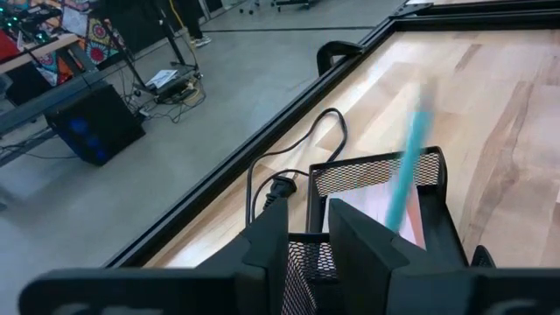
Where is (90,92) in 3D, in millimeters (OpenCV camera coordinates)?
(-1431, -506, 2092)

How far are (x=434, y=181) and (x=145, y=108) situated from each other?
307.9cm

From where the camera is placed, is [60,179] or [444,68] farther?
[60,179]

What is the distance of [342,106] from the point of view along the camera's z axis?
15.58 inches

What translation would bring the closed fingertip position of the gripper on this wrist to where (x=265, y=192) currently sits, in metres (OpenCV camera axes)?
(-0.028, 0.016, 0.193)

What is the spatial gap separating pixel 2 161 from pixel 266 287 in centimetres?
312.2

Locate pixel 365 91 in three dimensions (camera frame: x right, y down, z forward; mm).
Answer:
(120, -99, 408)

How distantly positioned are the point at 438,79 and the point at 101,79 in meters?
2.658

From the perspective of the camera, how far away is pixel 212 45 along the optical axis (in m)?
3.909

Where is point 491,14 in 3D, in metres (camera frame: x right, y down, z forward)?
(0.331, -0.231, 0.443)

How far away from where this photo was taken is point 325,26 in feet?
10.784

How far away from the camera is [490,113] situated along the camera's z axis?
0.306 m

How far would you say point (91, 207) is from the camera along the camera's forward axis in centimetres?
185.4

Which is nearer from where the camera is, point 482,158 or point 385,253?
point 385,253

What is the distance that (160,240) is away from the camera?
0.286 meters

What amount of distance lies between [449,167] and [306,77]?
2.283m

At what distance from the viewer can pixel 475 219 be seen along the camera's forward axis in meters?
0.223

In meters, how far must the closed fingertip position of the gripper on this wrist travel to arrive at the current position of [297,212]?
0.169

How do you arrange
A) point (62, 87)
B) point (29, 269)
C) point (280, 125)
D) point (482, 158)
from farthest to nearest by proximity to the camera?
point (62, 87), point (29, 269), point (280, 125), point (482, 158)

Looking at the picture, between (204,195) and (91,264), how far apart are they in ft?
5.159

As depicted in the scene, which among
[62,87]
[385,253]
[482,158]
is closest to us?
[385,253]

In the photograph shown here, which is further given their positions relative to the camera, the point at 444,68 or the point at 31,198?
the point at 31,198

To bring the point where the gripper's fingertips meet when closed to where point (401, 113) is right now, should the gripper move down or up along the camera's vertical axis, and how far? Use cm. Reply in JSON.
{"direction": "up", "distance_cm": 7.7}

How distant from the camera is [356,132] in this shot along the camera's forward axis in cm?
34.7

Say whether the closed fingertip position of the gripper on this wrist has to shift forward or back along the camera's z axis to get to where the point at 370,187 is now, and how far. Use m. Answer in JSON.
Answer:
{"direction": "forward", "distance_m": 0.128}

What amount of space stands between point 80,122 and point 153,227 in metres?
2.257

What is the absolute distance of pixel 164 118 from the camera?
2573mm
